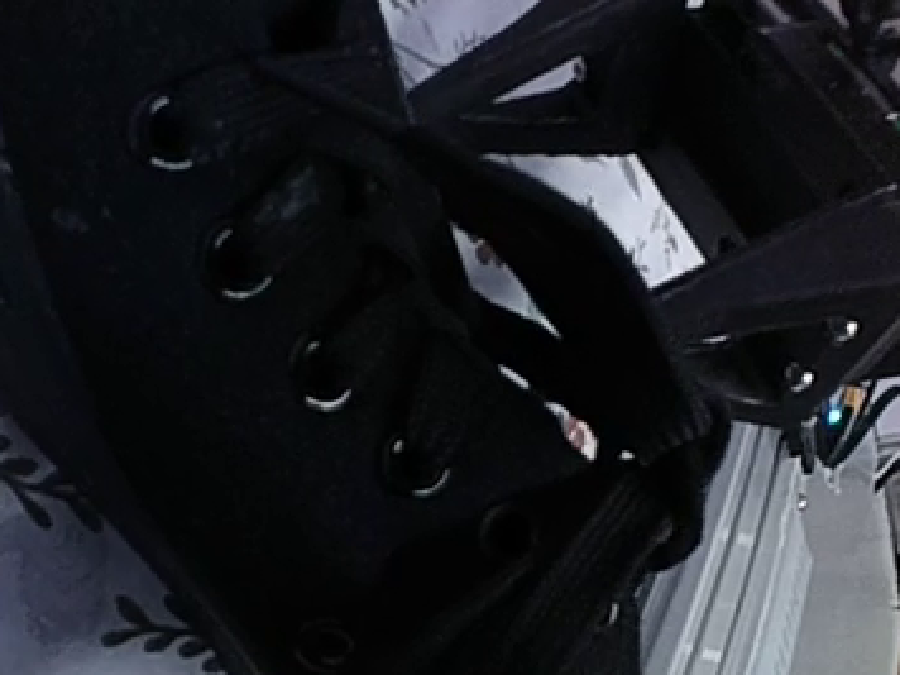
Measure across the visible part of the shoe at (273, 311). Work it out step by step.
Real span ≈ 7.0 cm
Opposite edges: (47, 454), (503, 168)
Apparent span = sqrt((503 - 47)^2 + (454 - 168)^2) = 538 px
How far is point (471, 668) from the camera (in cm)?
9.6
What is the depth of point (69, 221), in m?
0.087
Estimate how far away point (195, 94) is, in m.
0.091
